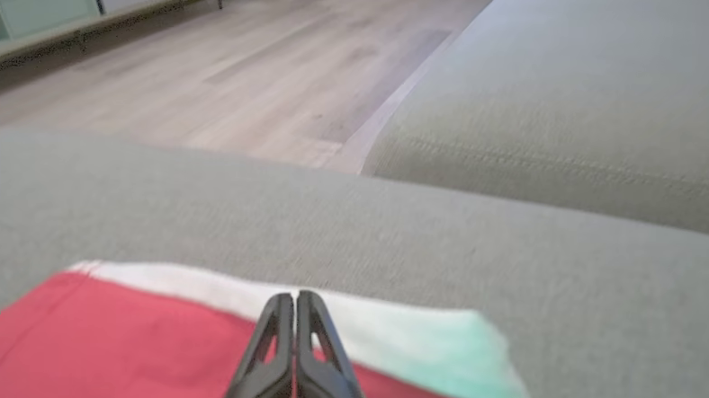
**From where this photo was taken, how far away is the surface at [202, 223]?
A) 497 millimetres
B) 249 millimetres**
B) 249 millimetres

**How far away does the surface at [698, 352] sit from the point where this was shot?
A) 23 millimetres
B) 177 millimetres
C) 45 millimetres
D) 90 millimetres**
B) 177 millimetres

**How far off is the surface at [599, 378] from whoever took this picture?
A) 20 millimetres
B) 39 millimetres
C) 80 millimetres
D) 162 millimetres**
D) 162 millimetres

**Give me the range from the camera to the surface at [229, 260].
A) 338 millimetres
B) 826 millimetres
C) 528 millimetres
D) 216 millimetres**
D) 216 millimetres

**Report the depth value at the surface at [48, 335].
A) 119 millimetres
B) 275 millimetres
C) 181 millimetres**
A) 119 millimetres

